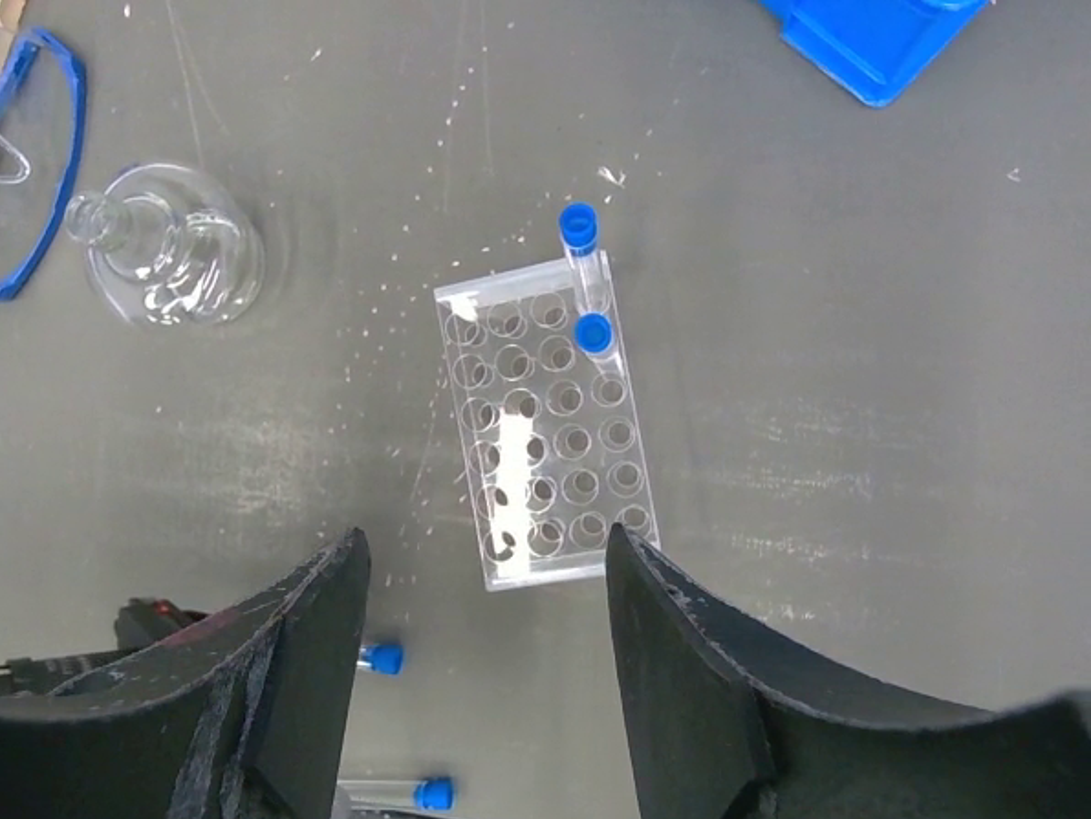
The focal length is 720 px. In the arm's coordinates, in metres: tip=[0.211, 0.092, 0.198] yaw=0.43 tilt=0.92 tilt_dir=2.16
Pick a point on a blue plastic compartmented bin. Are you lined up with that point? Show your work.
Blue plastic compartmented bin: pixel (868, 44)
Going straight down, the gripper lands at: (576, 503)
Offset right in the image ≈ 0.119 m
Offset up in the image ≈ 0.182 m
Image right, in the arm's axes = (cos(yaw), sin(yaw)) = (cos(0.43), sin(0.43)) = (0.909, 0.417)
Image up, in the arm's axes = (-sin(yaw), cos(yaw)) = (-0.417, 0.909)
Move = offset right × image right + offset up × image up = 0.119 × (0.909, 0.417) + 0.182 × (-0.417, 0.909) = (0.032, 0.215) m
New position = tip + move = (0.211, 0.092) + (0.032, 0.215) = (0.243, 0.307) m
Distance to move = √(0.032² + 0.215²) = 0.217 m
Lined up (within 0.02 m)? 0.217 ≥ 0.02, so no
